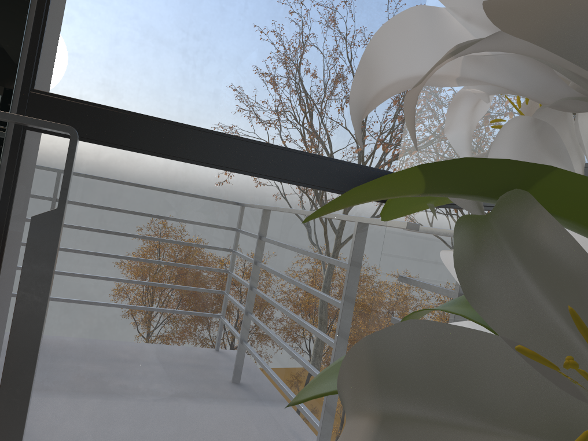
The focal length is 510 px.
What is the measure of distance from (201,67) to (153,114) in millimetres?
502

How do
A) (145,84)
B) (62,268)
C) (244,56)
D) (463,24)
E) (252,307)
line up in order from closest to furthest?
(463,24) < (62,268) < (145,84) < (244,56) < (252,307)

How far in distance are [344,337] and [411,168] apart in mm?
6614

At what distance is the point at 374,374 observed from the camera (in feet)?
0.70

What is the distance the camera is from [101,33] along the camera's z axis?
341 centimetres

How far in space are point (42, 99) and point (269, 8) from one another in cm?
303

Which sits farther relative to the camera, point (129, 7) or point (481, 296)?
point (129, 7)

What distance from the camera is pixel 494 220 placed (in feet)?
0.70

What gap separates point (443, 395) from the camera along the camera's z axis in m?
0.20

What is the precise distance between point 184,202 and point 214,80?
3.11 ft

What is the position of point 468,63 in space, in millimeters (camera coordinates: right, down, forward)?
(94, -85, 276)

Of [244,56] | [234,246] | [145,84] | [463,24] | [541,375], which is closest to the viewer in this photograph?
[541,375]

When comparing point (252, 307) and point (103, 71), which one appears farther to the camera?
point (252, 307)

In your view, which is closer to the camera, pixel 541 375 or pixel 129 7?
pixel 541 375

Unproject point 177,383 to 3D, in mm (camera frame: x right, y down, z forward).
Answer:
(-1458, 2036, 6436)

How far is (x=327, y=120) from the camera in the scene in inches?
164

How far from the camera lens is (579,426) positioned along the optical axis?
0.20 m

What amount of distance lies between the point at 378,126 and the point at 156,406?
418cm

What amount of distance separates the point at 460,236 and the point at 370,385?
7 centimetres

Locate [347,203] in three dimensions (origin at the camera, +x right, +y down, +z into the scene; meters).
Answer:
(0.02, -0.01, 0.22)

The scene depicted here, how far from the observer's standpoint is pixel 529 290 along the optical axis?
198 mm

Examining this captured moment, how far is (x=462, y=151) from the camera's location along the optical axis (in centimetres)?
37

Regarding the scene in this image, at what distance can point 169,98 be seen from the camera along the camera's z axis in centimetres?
364
